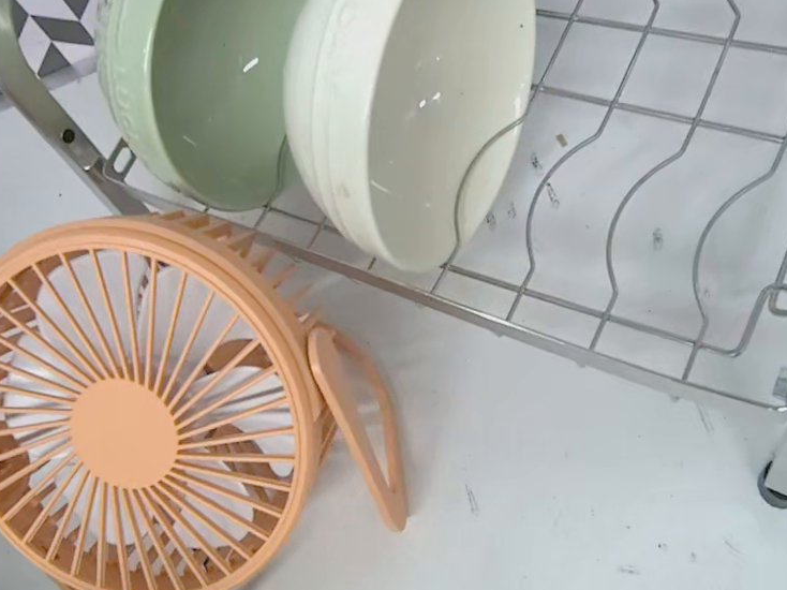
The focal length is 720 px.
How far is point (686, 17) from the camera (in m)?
0.338
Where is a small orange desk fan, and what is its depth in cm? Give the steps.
Pixel: (148, 392)
Endpoints: (99, 220), (230, 588)
Size in pixels = √((230 − 99)² + (588 − 220)²) = 391 px
Actual size ≈ 12.3 cm
Depth = focal length × actual size / size in pixels = 720 × 12.3 / 391 = 22.6 cm
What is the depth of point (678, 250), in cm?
29.9
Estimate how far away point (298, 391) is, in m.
0.228
